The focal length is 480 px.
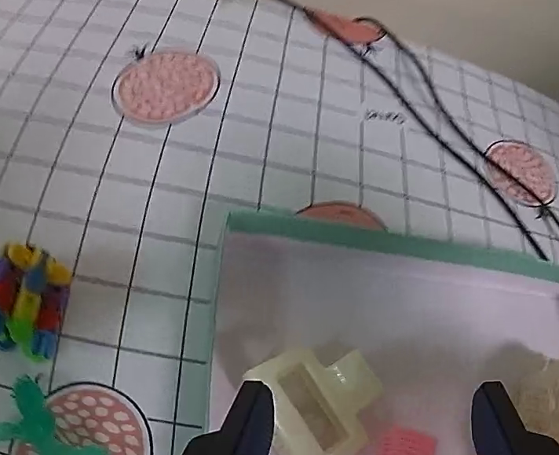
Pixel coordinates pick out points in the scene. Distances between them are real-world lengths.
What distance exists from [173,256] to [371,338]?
107mm

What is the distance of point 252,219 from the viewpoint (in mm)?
223

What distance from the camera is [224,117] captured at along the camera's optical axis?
11.34 inches

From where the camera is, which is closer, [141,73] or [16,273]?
[16,273]

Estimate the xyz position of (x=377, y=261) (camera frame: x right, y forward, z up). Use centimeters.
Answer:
(5.1, 25.0, -1.8)

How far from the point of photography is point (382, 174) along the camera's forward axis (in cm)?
29.4

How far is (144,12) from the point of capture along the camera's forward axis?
0.32m

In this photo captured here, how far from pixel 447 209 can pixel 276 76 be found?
0.14m

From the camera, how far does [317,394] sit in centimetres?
19.0

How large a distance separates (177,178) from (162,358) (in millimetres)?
98

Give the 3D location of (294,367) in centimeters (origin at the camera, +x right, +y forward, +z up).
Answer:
(0.5, 19.2, -5.7)

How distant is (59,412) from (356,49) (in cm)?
31.3

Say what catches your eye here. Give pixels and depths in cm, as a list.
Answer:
- green propeller toy [38, 438]: 17.2 cm
- green-rimmed tray [411, 245]: 24.1 cm
- coloured block toy [26, 300]: 17.4 cm

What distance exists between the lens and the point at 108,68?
288 mm

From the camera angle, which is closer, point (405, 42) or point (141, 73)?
point (141, 73)

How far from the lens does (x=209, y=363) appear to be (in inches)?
7.39

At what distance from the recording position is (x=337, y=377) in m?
0.20

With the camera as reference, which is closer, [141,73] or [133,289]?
[133,289]
